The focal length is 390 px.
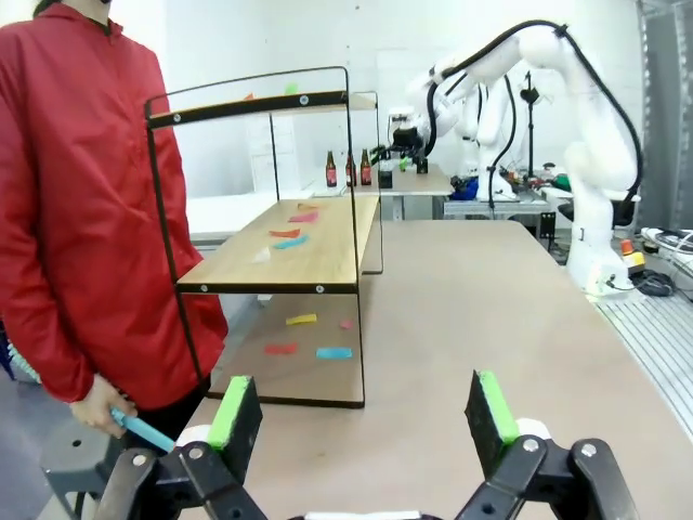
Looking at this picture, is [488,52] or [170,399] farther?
[488,52]

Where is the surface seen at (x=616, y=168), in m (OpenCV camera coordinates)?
(0.615, -0.229, 0.754)

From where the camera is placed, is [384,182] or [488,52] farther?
[384,182]

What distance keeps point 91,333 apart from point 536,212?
2.067 m

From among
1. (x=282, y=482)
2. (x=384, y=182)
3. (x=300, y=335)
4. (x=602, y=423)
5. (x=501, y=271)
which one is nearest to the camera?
(x=282, y=482)

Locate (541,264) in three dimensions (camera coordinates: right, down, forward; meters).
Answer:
(0.419, -0.004, 0.806)

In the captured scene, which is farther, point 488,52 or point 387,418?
point 488,52

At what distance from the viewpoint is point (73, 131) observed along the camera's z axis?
1.403ft

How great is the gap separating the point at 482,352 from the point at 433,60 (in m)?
3.339

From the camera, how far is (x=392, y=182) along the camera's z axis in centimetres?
217.2

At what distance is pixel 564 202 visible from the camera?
2.070m

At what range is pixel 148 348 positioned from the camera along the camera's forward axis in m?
0.574

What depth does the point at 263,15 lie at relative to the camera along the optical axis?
300.2 cm

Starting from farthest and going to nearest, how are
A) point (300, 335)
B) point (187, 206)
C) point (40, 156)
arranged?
1. point (187, 206)
2. point (300, 335)
3. point (40, 156)

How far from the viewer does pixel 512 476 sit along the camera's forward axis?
81 millimetres

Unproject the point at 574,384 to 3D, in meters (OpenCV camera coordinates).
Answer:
(0.287, 0.152, 0.438)

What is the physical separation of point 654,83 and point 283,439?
4368 millimetres

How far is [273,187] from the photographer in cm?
220.6

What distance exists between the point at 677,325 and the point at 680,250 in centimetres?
33.0

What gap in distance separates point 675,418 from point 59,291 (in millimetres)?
858

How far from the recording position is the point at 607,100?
2.343 ft

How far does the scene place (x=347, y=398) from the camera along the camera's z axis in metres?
0.459

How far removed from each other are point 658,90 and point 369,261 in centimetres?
393.3
